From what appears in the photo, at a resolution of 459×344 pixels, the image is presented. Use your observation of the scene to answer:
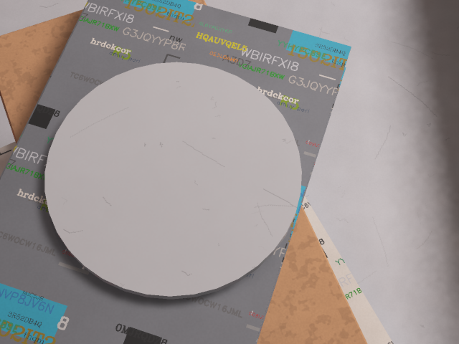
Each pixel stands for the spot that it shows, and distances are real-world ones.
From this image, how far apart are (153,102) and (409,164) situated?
0.193 metres

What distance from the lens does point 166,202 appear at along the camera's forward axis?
0.320 metres

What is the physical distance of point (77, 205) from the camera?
0.320m

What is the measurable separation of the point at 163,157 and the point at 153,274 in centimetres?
4.9

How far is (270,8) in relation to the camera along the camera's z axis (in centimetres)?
51.9

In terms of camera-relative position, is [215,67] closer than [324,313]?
No

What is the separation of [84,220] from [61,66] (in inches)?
2.89

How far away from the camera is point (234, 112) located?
13.28 inches

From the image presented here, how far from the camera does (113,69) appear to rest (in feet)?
1.148

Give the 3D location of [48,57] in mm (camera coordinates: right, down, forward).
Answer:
(-82, -52, 373)

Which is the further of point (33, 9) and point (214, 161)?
point (33, 9)

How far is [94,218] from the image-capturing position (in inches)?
12.49

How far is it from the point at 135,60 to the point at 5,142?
0.158 metres

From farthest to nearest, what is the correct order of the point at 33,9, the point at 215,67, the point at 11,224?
the point at 33,9, the point at 215,67, the point at 11,224

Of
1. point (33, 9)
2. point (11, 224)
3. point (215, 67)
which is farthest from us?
point (33, 9)

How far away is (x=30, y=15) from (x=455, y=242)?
0.290 meters

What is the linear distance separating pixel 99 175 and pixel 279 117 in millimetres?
76

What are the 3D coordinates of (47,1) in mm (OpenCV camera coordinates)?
(-114, -107, 520)

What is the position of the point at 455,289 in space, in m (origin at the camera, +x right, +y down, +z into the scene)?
(0.122, 0.063, 0.444)

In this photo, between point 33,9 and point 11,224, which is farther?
point 33,9

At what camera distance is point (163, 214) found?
318 millimetres

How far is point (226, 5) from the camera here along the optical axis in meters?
0.520

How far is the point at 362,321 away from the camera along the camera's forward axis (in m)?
0.421
